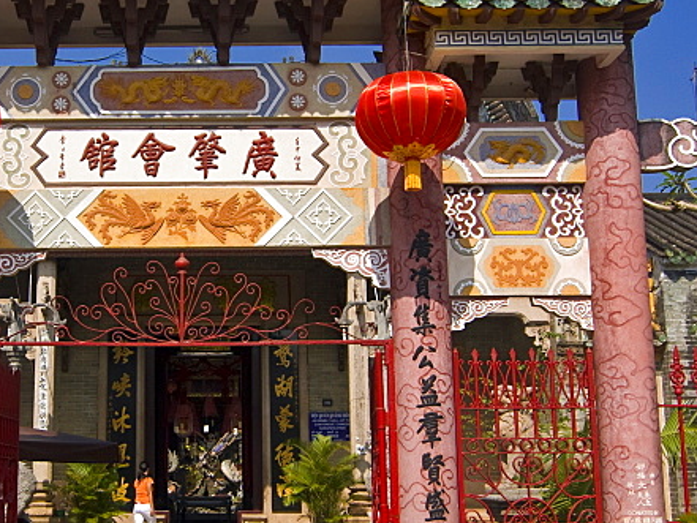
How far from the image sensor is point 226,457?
17.6m

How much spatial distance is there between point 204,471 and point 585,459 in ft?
34.3

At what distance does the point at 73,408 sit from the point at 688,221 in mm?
12237

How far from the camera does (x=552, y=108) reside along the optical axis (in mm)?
8435

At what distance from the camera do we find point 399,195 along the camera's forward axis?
7766 millimetres

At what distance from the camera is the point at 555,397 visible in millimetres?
7668

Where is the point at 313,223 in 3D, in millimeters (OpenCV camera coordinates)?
(-249, -265, 7807)

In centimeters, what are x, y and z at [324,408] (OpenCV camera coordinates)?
(-38, 228, 1736)

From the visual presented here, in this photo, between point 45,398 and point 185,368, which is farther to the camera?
point 185,368

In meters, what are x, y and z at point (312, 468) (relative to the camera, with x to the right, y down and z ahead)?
(-0.52, 2.88, 15.56)

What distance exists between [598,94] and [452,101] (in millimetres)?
1372

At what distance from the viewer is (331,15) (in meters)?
8.29

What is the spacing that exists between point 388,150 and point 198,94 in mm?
1546

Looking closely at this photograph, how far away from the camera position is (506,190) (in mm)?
7966

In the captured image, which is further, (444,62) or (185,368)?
(185,368)

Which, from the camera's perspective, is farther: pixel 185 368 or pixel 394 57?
pixel 185 368

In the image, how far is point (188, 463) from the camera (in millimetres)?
17553

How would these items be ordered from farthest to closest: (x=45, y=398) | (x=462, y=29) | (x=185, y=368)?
1. (x=185, y=368)
2. (x=45, y=398)
3. (x=462, y=29)

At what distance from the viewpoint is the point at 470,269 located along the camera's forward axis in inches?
307

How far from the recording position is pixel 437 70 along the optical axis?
318 inches

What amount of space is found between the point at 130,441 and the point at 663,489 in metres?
10.9

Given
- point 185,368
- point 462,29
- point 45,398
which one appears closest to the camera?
point 462,29

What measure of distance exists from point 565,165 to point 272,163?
2.03 m
